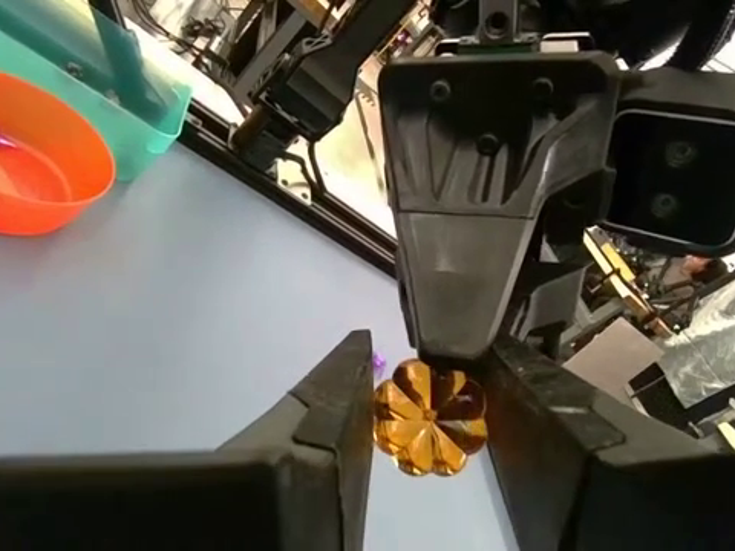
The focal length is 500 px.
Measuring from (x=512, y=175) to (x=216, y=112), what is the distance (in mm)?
549

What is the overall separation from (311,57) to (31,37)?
0.790ft

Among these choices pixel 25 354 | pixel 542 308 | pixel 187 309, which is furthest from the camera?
pixel 187 309

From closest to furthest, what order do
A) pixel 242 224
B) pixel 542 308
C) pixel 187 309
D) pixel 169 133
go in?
1. pixel 542 308
2. pixel 187 309
3. pixel 169 133
4. pixel 242 224

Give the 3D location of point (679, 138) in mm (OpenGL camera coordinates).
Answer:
(90, 39, -141)

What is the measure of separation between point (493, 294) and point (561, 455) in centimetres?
4.2

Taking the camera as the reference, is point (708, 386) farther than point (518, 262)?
Yes

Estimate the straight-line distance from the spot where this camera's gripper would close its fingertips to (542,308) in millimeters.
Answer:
60

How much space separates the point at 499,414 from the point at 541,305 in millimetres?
73

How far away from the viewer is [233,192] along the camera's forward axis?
1.805ft

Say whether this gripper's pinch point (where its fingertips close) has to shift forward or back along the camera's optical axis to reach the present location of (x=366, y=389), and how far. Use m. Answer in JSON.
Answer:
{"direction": "back", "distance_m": 0.023}

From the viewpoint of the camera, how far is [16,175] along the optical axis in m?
0.342

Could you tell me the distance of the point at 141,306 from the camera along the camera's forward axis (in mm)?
361

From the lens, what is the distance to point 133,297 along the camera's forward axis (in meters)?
0.361

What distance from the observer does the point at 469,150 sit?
0.124m

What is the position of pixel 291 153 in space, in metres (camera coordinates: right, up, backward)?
(-0.091, 0.147, -0.598)

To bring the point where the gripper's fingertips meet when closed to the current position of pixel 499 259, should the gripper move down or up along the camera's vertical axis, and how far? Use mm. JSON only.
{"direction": "up", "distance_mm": 21}

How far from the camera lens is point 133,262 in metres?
0.382

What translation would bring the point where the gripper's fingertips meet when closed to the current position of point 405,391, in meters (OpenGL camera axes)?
(-0.003, -0.005, 0.010)

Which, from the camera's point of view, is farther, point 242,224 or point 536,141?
point 242,224

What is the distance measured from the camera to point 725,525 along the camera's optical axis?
38 millimetres

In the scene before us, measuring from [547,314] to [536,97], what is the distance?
66 mm

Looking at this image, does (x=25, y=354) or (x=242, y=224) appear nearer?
(x=25, y=354)

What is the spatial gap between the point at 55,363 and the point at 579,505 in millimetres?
312

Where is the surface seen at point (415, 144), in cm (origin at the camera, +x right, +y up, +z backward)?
(1.2, 3.3, -12.5)

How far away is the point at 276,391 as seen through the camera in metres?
0.409

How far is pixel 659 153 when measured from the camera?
0.146 m
